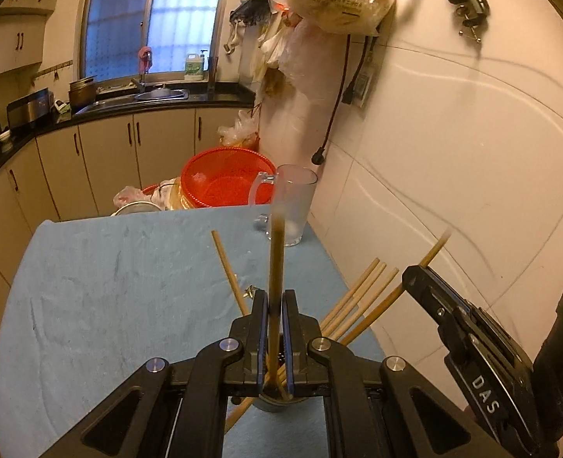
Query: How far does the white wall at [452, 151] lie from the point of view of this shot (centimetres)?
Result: 30.4 cm.
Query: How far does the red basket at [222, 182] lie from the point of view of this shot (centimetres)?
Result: 90.5 cm.
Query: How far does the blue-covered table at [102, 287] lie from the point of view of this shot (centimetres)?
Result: 32.1 cm.
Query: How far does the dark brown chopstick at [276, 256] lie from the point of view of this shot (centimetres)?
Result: 10.5 cm.
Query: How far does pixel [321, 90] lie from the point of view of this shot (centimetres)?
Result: 53.5 cm.
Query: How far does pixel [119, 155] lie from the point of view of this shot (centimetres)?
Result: 113.9 cm.
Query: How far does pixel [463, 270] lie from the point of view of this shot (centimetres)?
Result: 30.6 cm.
